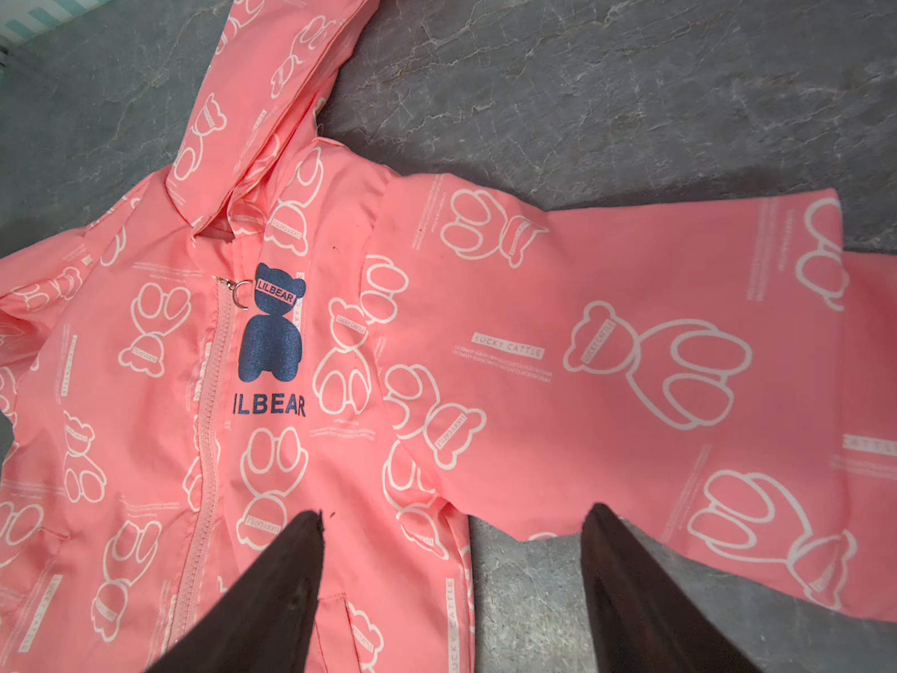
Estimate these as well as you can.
**When the gripper slides sideways to push the navy bear logo seen at (270,351), which side of the gripper leads, right or left, from the camera's view?**
Left.

**If a gripper meant to grasp the rightmost of the navy bear logo seen at (270,351) or the sleeve seen at (715,374) in the image slipped onto the other one, which did it end up grasping?**
The navy bear logo.

**After turning this image 90 degrees to the right, is the sleeve seen at (715,374) in the top or bottom half?**
Bottom.

**Sorting objects by depth in ascending order, with depth measured from the camera, which comes last, the sleeve seen at (715,374) or the navy bear logo seen at (270,351)?**
The navy bear logo.

